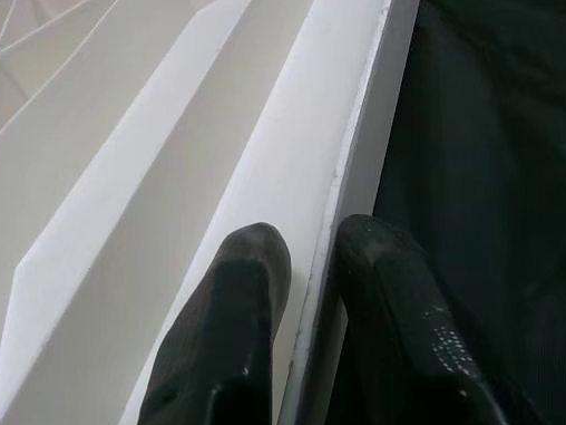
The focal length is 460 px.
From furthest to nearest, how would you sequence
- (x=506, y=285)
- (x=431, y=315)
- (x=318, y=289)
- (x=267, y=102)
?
(x=267, y=102)
(x=506, y=285)
(x=318, y=289)
(x=431, y=315)

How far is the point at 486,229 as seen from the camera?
0.126 m

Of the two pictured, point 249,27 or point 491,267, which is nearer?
point 491,267

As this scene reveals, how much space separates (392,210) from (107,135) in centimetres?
11.7

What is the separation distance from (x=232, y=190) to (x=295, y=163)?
0.024 meters

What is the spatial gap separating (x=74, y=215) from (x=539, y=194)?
0.153 m

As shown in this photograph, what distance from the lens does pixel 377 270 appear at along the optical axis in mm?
71

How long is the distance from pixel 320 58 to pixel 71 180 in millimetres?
105

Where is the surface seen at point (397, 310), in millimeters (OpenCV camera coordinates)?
(16, 14, 64)

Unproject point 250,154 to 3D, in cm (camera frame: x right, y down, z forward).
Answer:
(-1.2, -2.0, 15.8)

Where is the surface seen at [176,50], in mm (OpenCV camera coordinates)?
(-49, -75, 210)

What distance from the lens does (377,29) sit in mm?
140

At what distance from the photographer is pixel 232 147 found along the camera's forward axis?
15.7 cm

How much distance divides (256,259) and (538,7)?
0.166m

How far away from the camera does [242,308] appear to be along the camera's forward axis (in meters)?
0.064

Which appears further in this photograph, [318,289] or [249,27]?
[249,27]

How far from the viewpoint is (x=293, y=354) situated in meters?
0.083

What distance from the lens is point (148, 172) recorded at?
0.453 feet

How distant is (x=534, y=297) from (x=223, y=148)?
0.101m

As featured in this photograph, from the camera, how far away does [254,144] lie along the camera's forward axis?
16.0 cm

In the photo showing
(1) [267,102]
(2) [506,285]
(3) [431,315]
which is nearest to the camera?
(3) [431,315]

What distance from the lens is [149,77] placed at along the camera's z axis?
201 mm
